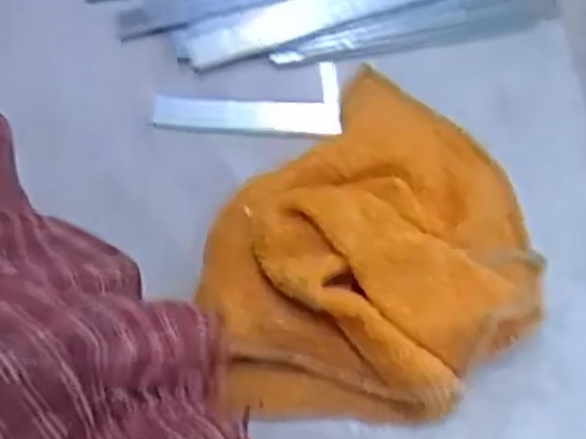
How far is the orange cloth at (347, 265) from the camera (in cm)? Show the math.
Edges: (226, 411), (486, 151)
True size: about 13.6 cm
Size in the image = sqrt((486 - 226)^2 + (411 - 151)^2) = 368 px
Focal length: about 840 px
Depth = focal length * true size / size in the image = 840 * 13.6 / 368 = 31.0 cm
